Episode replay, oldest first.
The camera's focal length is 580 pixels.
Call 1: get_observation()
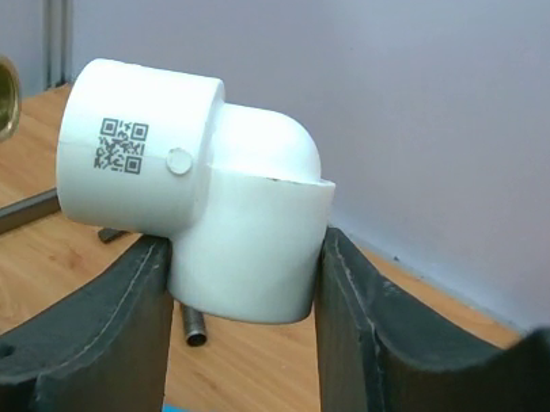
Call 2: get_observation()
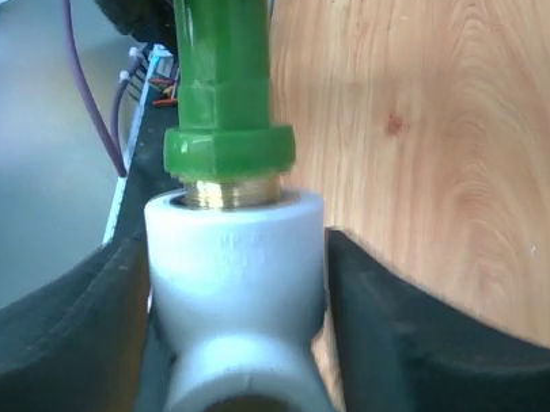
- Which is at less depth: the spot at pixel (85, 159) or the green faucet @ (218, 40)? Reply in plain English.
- That's the green faucet @ (218, 40).
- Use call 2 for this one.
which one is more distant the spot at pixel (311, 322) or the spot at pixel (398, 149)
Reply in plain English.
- The spot at pixel (398, 149) is more distant.
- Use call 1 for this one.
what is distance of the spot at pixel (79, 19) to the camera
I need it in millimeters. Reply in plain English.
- Its depth is about 809 mm.
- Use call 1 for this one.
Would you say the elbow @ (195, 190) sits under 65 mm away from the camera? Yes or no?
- No.
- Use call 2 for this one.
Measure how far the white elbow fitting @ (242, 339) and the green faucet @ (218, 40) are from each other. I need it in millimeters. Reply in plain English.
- About 57 mm.
